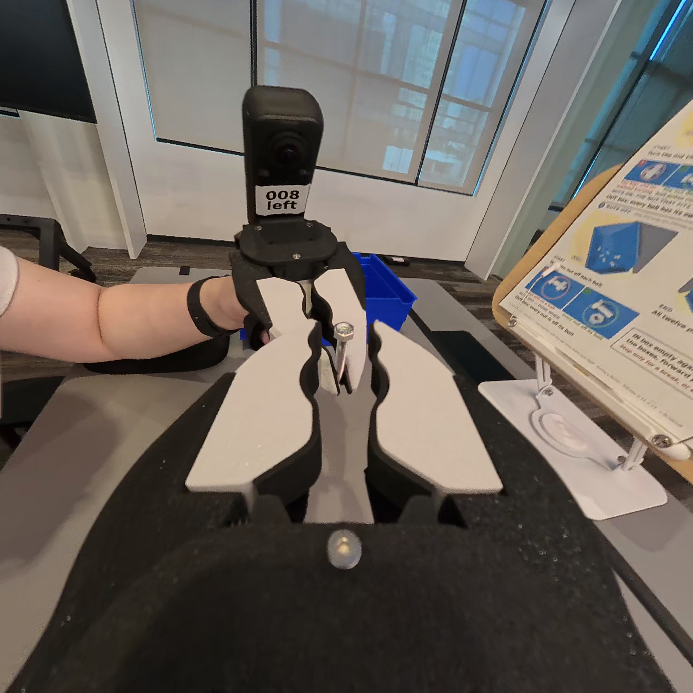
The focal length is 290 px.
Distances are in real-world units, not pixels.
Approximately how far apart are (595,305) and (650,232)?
0.285 ft

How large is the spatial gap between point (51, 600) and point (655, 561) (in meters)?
0.559

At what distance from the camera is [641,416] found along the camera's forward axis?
0.890 feet

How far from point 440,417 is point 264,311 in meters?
0.133

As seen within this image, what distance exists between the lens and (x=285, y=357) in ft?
0.328

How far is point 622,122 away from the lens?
3170 millimetres

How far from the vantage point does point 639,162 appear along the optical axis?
1.109ft

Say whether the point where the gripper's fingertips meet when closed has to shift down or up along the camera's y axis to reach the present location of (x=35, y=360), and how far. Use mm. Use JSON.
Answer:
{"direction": "down", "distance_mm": 73}

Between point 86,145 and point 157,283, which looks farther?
point 86,145

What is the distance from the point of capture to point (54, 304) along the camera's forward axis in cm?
31.4

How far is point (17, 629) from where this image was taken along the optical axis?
0.200 m

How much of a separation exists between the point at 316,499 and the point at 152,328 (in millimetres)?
272

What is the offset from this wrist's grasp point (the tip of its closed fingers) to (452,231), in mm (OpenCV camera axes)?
(1216, -1300, 3181)

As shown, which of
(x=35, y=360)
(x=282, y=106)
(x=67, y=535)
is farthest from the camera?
(x=35, y=360)

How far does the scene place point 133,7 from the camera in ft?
6.030

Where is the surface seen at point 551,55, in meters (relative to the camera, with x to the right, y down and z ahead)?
(1.780, -2.533, 2.527)

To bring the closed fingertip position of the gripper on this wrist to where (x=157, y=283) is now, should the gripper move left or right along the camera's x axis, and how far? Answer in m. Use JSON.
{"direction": "left", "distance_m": 0.388}

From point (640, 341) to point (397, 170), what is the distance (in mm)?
3086

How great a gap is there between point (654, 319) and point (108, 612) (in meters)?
0.432

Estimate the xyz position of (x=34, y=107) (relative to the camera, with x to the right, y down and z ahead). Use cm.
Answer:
(-114.3, -87.4, 106.4)

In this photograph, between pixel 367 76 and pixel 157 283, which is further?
pixel 367 76

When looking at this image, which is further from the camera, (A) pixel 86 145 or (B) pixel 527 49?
(B) pixel 527 49

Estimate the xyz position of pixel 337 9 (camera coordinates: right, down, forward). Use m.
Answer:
(-0.064, -2.434, 2.098)

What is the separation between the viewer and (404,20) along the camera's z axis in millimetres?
2230

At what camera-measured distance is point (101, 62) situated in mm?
1783

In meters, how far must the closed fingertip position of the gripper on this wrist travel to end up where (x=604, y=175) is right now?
0.444

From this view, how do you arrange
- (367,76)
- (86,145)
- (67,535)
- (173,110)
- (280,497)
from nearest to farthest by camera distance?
1. (280,497)
2. (67,535)
3. (86,145)
4. (173,110)
5. (367,76)
